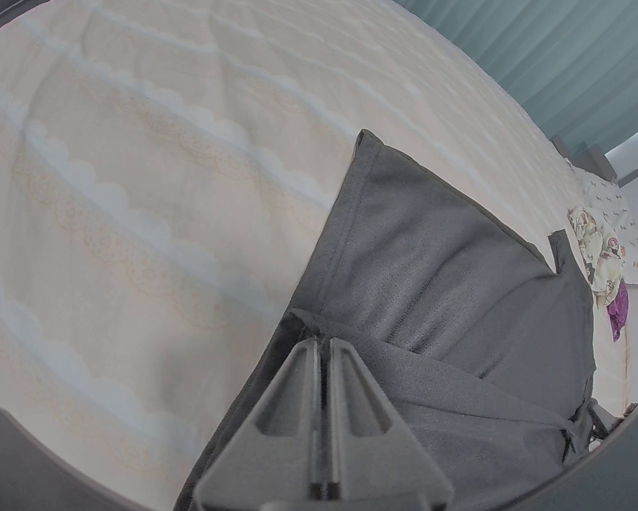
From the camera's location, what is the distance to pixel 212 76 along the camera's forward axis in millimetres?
144

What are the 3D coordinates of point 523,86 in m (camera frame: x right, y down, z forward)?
(1.224, -0.952, 0.877)

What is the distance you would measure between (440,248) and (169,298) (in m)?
0.18

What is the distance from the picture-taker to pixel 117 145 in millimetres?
104

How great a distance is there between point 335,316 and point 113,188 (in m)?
0.14

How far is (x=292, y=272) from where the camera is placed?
12.9 cm

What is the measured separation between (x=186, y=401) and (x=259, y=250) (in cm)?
8.3

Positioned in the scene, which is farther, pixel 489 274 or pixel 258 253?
pixel 489 274

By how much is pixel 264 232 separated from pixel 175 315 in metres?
0.06

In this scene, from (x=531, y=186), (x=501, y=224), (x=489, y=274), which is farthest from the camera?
(x=531, y=186)

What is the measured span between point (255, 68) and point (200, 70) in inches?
1.91

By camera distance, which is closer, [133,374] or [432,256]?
[133,374]

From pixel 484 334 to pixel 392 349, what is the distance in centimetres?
9.5

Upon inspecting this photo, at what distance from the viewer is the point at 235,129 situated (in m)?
0.14

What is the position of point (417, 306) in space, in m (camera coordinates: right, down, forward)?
(0.063, 0.034, 0.145)

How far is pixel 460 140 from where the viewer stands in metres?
0.26

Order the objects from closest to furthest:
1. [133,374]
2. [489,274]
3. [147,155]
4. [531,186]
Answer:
[133,374] < [147,155] < [489,274] < [531,186]

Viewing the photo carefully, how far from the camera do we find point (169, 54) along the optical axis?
138mm

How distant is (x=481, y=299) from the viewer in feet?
0.54

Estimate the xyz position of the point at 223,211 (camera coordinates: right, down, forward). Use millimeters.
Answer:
(-53, -23, 123)

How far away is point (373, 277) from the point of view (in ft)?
0.46

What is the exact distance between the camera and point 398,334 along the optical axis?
0.442 feet
